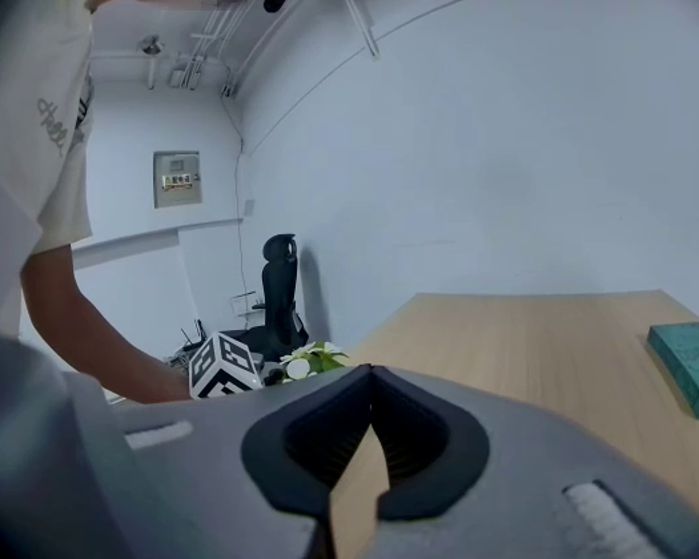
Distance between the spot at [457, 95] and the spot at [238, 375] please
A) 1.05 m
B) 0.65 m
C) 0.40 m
A)

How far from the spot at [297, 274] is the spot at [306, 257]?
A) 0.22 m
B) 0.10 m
A)

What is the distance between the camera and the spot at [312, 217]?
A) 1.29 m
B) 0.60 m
A)

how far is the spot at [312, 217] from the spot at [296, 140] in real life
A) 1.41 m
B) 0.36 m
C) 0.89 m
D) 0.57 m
D)

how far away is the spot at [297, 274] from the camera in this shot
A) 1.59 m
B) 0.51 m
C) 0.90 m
A)

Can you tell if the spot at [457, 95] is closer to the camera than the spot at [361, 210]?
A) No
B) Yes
B)

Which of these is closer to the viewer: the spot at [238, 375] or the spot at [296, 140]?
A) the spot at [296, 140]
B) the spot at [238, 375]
B)

